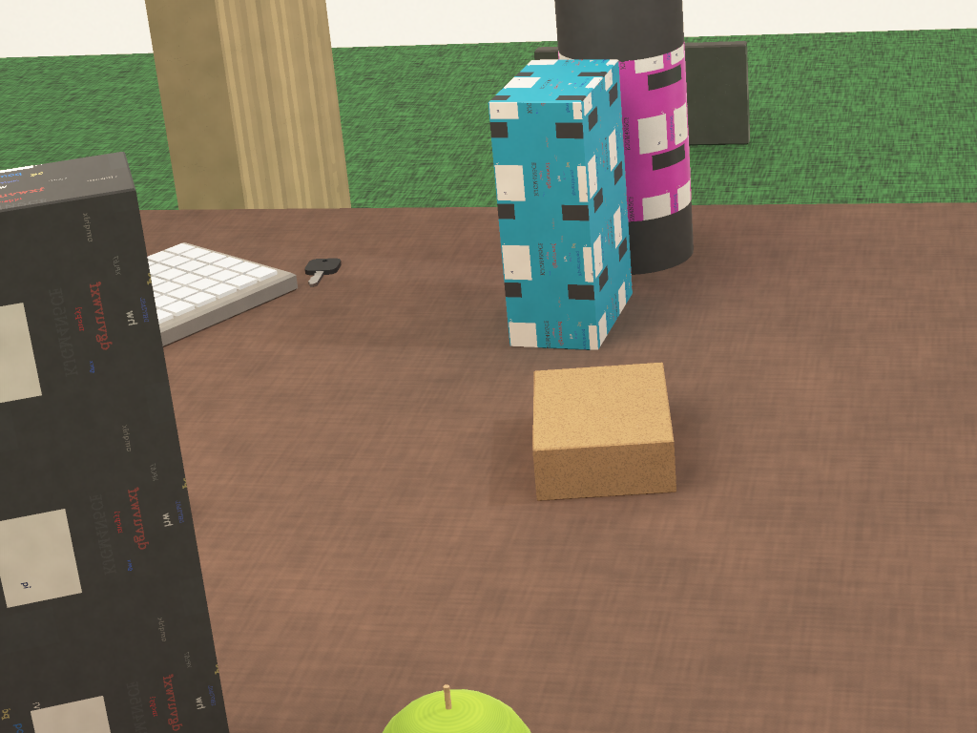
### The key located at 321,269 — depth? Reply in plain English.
It's about 1.373 metres away.

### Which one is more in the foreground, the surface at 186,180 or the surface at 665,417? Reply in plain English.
The surface at 665,417, I think.

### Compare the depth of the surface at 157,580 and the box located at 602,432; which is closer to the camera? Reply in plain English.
The surface at 157,580, by the look of it.

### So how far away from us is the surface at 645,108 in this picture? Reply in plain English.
Its depth is about 1.271 metres.

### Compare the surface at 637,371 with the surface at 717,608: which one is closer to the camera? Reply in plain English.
It's the surface at 717,608.

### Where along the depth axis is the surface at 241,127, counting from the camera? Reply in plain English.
Approximately 3.271 metres.

